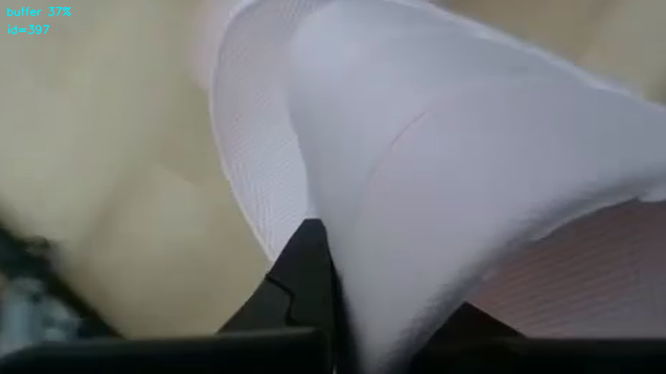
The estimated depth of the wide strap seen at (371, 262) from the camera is three inches.
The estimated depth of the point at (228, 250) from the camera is twelve inches.
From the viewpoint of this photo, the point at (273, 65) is six inches away.
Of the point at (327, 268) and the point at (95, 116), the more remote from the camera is the point at (95, 116).
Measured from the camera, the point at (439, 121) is three inches away.
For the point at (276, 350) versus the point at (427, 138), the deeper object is the point at (427, 138).
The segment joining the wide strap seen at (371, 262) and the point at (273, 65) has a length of four inches.
